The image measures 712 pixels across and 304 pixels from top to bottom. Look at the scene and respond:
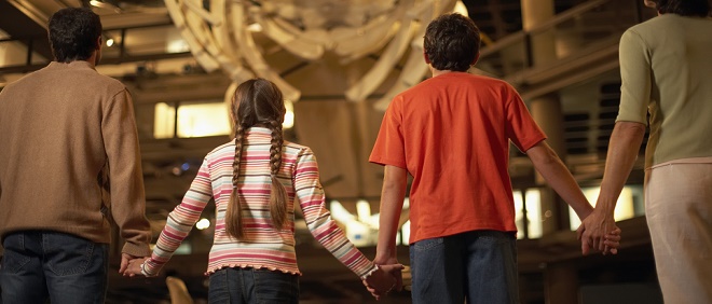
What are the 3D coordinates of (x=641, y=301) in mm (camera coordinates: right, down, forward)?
(1470, 770, 5156)

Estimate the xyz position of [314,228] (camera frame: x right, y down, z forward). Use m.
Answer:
(-0.11, 0.21, 2.71)

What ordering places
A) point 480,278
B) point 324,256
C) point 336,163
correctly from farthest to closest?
1. point 324,256
2. point 336,163
3. point 480,278

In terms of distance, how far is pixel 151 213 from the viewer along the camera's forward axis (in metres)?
9.85

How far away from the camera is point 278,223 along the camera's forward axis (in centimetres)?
265

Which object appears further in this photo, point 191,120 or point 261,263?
point 191,120

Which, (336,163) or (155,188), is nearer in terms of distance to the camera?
(336,163)

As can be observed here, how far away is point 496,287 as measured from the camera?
7.91 ft

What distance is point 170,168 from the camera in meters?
10.3

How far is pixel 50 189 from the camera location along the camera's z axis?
2527 millimetres

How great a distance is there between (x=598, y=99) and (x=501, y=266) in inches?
393

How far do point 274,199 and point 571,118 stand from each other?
10887 millimetres

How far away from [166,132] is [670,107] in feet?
27.2

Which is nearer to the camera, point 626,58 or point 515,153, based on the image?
point 626,58

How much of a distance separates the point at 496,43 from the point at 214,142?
129 inches

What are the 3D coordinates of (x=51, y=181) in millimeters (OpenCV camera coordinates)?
(-773, 75, 2539)

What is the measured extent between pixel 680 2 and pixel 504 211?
77 cm

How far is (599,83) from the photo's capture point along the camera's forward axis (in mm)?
11227

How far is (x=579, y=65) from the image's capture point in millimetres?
10422

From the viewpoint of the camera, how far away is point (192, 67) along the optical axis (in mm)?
10008

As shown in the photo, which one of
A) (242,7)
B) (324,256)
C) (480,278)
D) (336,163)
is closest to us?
(480,278)

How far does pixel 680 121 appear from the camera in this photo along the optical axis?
2543 mm

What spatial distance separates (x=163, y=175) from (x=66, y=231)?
7.92 m
